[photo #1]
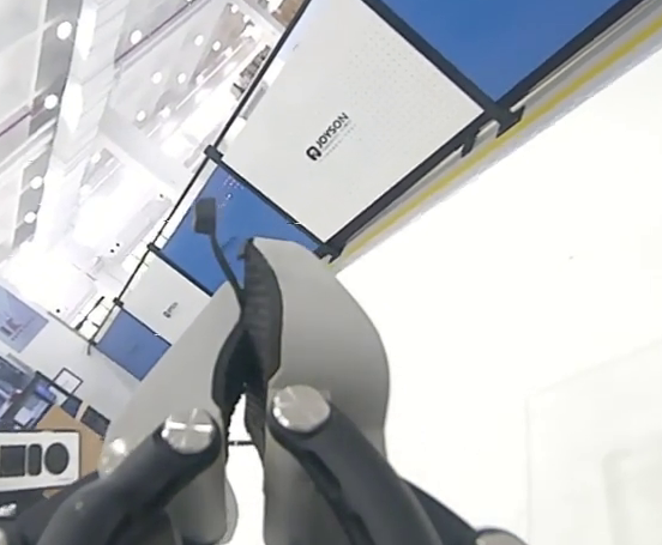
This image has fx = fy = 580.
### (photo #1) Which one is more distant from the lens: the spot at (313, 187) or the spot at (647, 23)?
spot at (313, 187)

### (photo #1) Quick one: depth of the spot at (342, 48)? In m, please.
2.38

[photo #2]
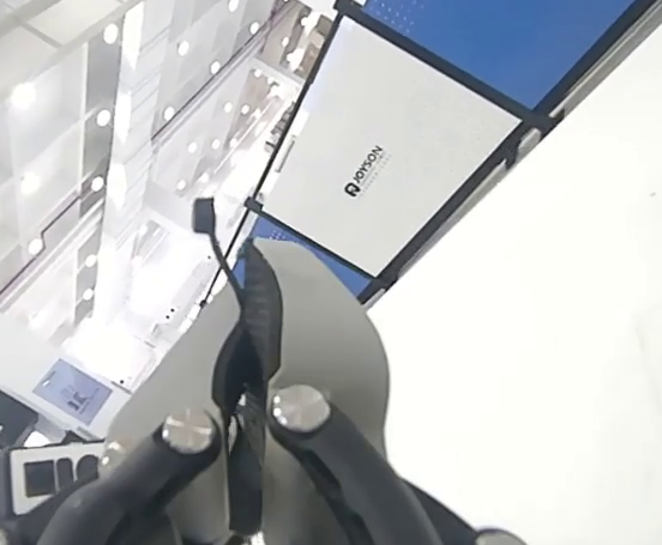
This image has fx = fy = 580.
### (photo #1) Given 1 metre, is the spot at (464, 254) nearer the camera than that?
Yes.

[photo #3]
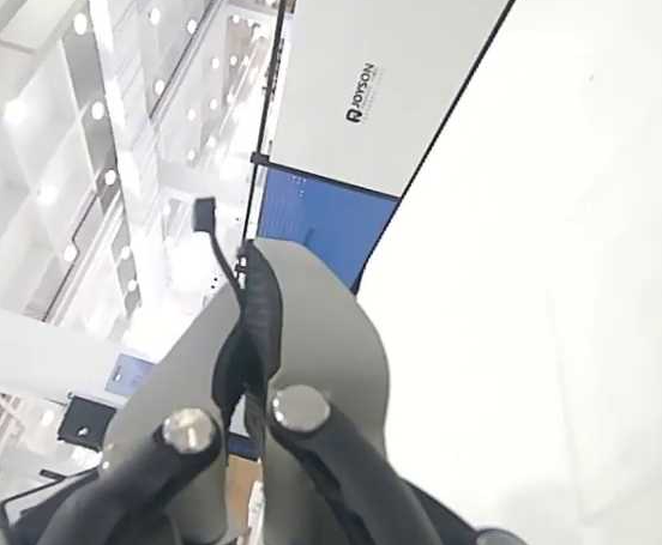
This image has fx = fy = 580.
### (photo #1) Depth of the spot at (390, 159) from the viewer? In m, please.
2.67

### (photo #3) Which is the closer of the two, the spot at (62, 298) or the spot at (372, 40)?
spot at (372, 40)

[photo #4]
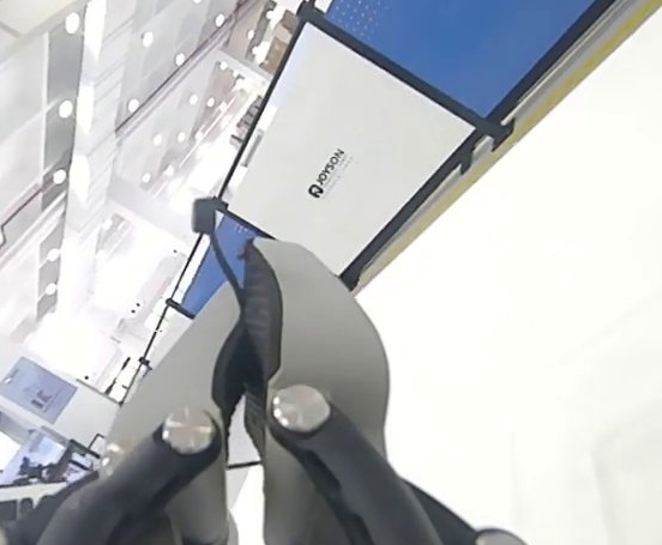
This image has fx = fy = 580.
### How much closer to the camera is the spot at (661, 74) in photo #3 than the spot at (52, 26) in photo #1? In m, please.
6.15

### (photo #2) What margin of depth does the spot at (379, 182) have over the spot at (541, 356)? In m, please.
2.37

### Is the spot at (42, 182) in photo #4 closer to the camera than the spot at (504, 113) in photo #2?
No.

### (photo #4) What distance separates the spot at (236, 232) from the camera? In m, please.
3.10

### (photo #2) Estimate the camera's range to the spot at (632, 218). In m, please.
0.34

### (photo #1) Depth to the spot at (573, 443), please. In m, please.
0.27

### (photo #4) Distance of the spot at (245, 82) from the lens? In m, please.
8.09

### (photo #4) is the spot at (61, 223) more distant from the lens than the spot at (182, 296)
Yes.

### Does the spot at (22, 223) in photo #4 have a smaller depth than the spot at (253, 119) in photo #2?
Yes.

